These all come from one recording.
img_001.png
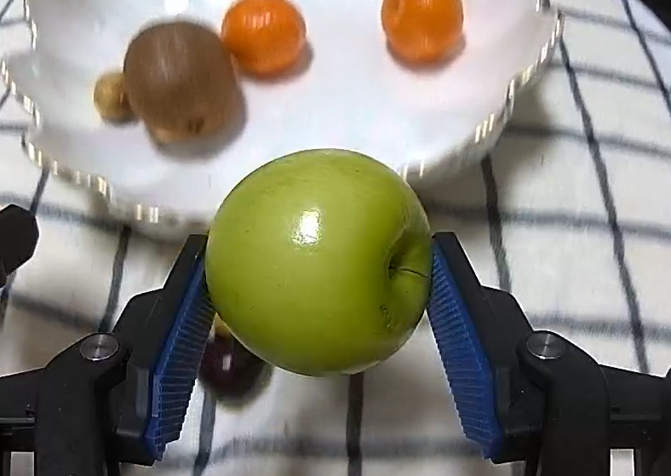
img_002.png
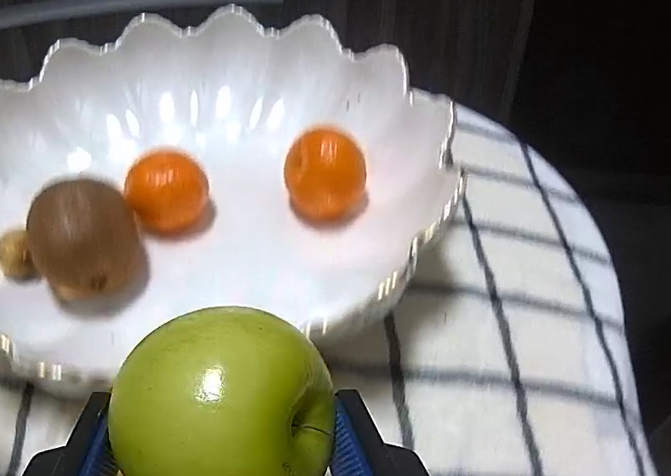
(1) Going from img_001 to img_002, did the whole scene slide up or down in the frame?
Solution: down
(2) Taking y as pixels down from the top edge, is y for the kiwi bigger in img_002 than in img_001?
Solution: yes
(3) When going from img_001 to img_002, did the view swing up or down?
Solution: up
